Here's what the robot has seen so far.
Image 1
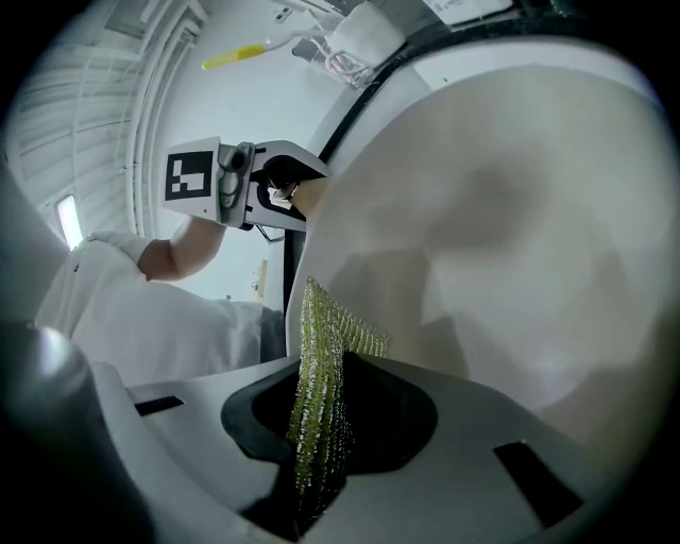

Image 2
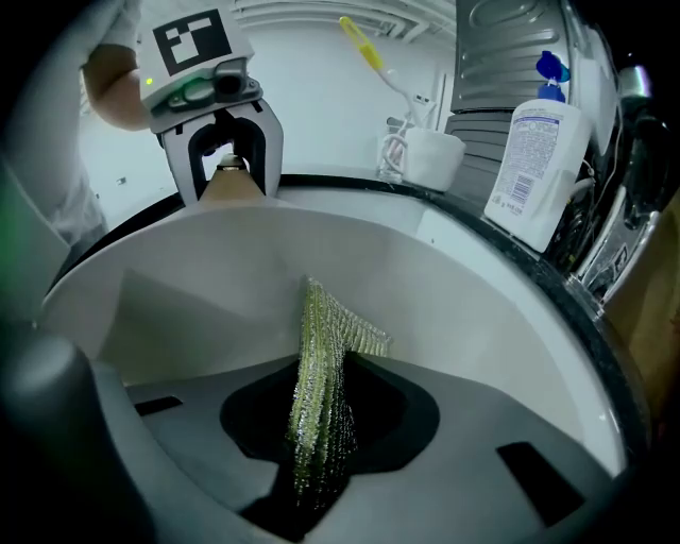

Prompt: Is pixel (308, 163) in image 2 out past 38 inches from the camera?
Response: No.

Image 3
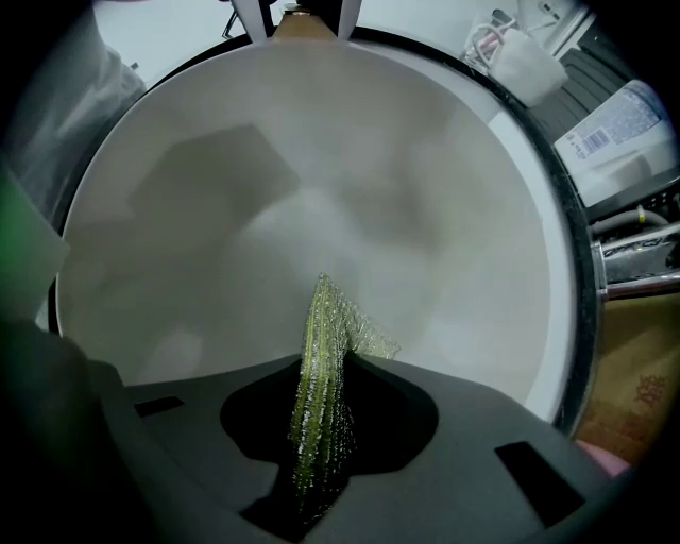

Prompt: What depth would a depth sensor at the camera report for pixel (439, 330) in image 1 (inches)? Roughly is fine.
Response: About 5 inches.

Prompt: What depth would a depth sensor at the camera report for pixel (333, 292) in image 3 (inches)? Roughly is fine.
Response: 5 inches, roughly.

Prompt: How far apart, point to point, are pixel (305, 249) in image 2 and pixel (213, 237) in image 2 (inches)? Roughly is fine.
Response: Straight line: 3 inches.

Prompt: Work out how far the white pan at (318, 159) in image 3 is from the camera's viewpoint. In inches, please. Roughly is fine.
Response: I'd say 5 inches.

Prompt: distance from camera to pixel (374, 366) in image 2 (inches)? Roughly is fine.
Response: Roughly 3 inches.

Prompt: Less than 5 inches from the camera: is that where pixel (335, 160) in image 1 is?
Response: No.

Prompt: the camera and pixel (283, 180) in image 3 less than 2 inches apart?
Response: No.

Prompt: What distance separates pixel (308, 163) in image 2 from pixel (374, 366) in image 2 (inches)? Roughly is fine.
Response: Around 20 inches.

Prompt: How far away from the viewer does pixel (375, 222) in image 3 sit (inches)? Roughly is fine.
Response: The camera is 5 inches from pixel (375, 222) in image 3.

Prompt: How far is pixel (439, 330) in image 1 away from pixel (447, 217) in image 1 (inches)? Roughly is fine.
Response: My estimate is 4 inches.

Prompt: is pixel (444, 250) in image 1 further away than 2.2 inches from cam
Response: Yes.

